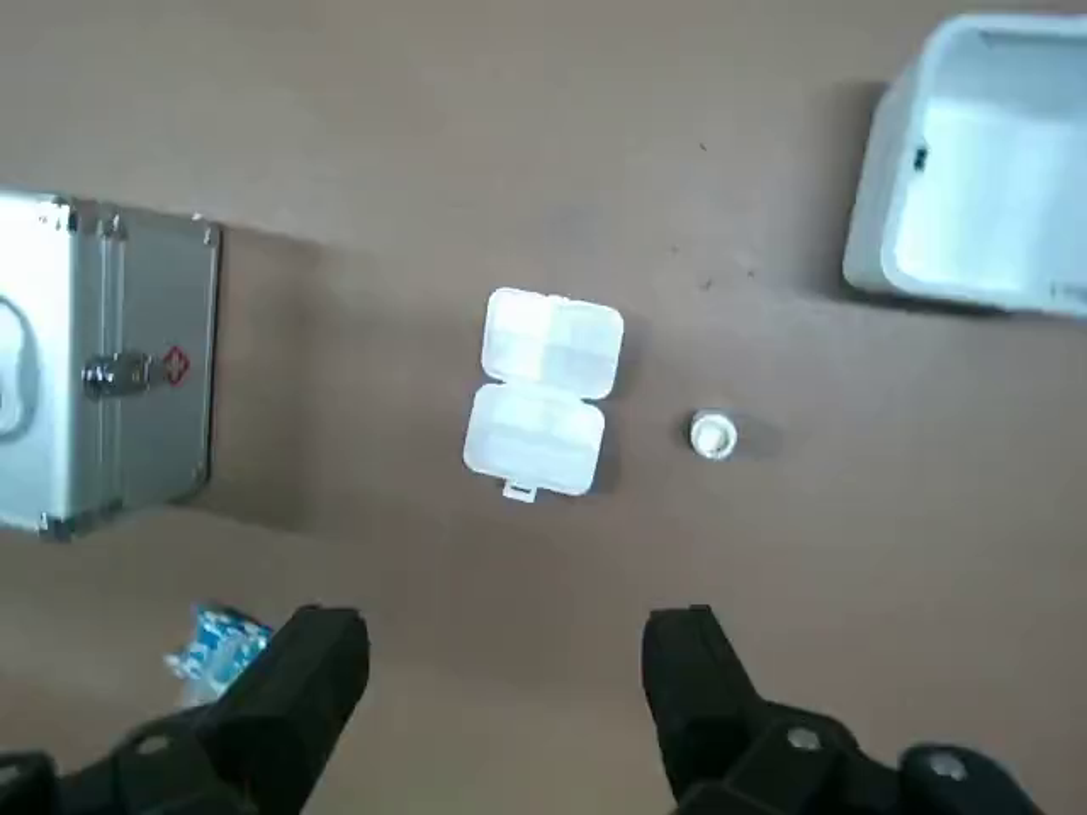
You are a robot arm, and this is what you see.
Question: For a two-finger grasp, how wide is the small white medicine bottle at x=712, y=435? Use centimetres.
Answer: 3.5 cm.

Question: Give the depth of the white medicine box at x=544, y=391 relative to the camera. Use centimetres.
Answer: 53.5 cm.

Question: Distance of the silver first-aid case at x=102, y=364 from the lens? Use centimetres.
Answer: 47.4 cm.

